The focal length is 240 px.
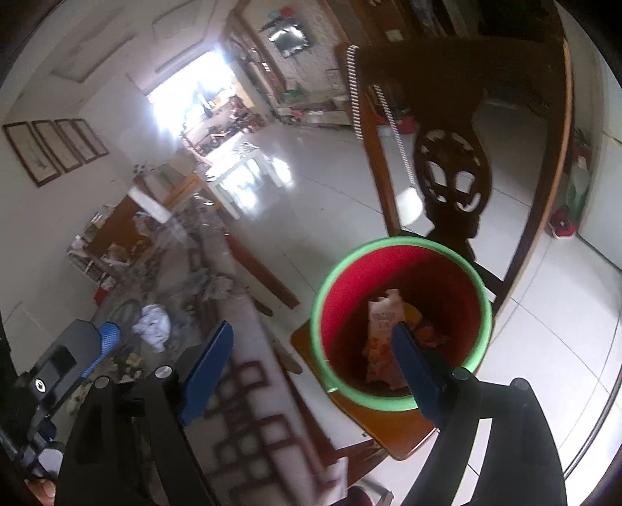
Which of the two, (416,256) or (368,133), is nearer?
(416,256)

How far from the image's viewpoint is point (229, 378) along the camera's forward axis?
0.244m

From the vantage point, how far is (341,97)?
207.0cm

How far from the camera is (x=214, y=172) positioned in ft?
7.080

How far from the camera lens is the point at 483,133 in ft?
4.462

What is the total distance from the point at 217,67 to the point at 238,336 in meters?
5.446

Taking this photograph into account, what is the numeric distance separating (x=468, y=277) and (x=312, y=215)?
1434 mm

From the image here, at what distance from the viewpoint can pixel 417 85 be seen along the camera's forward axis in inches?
11.04

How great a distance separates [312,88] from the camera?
2732 mm

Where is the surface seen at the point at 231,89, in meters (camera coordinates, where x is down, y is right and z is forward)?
(-3.602, -1.675, 3.807)

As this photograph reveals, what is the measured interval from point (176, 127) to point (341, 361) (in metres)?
4.918

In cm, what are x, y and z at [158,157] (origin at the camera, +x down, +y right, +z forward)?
(-161.7, -236.7, 287.9)

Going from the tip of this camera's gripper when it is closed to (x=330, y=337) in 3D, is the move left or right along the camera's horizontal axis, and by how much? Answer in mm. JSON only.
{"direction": "right", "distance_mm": 27}

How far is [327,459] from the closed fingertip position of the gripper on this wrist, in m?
0.175

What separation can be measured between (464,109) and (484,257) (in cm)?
88.7

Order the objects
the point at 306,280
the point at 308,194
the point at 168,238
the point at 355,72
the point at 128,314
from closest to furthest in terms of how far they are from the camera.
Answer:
the point at 355,72 → the point at 128,314 → the point at 168,238 → the point at 306,280 → the point at 308,194

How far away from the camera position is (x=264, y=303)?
132.8 centimetres

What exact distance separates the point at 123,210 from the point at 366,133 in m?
0.861

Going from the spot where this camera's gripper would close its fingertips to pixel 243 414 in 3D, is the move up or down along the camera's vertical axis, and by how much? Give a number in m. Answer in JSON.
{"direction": "down", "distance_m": 0.122}

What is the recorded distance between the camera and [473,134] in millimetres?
267

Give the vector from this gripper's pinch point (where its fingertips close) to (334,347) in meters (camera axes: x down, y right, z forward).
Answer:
(0.093, 0.034, 0.218)

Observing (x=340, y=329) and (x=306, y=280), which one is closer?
(x=340, y=329)

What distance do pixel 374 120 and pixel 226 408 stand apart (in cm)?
54.8

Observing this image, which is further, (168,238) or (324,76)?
(324,76)

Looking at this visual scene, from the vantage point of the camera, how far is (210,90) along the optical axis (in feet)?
11.832

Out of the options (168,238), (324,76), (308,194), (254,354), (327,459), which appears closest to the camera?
(327,459)

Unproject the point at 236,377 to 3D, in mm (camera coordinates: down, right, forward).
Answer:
(130, -85, 240)
